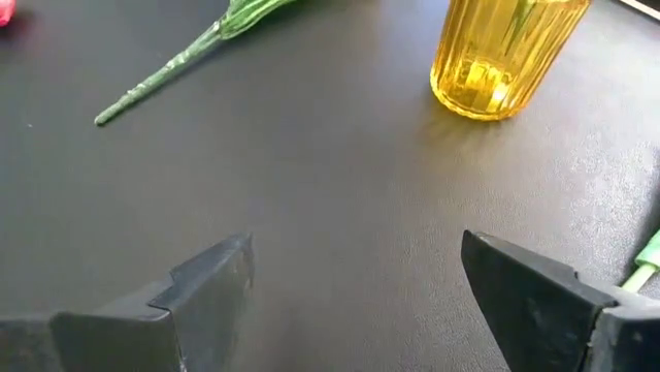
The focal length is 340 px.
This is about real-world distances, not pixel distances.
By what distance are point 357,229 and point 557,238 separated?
0.096 meters

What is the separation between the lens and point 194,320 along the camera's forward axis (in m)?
0.067

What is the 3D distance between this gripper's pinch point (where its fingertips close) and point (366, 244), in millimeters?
51

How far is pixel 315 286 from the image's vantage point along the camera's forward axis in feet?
0.490

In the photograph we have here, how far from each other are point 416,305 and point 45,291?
0.165 m

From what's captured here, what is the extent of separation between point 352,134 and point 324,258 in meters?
0.077

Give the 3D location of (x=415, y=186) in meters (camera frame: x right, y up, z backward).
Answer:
(0.041, 0.000, -0.177)

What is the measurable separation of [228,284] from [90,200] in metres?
0.138

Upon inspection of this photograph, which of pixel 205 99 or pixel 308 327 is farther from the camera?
pixel 205 99

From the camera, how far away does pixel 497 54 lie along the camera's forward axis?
0.532ft

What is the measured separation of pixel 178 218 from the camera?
0.168m

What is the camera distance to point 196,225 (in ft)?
0.543

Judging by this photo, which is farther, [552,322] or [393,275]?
[393,275]

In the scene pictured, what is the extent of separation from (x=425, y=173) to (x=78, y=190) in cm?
18.6

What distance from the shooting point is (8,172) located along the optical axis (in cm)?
18.4

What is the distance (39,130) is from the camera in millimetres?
200

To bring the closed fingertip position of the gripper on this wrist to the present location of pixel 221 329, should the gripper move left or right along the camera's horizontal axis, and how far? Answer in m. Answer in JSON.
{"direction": "left", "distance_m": 0.038}

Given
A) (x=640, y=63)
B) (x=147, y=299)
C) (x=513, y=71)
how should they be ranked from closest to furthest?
1. (x=147, y=299)
2. (x=513, y=71)
3. (x=640, y=63)

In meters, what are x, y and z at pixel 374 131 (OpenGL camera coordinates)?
(0.022, 0.032, -0.197)

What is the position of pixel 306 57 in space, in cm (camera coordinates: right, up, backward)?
(-2.1, 9.0, -23.3)

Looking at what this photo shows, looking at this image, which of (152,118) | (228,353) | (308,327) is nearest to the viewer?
(228,353)

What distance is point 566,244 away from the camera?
15.9cm

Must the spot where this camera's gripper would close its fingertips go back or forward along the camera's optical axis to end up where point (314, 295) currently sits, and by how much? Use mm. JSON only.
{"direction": "forward", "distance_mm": 38}

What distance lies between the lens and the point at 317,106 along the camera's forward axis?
0.208 metres

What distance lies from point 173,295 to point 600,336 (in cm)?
7.8

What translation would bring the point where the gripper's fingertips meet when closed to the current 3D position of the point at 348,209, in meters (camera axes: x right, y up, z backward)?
(-0.005, 0.007, -0.061)

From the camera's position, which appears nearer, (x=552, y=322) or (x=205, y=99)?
(x=552, y=322)
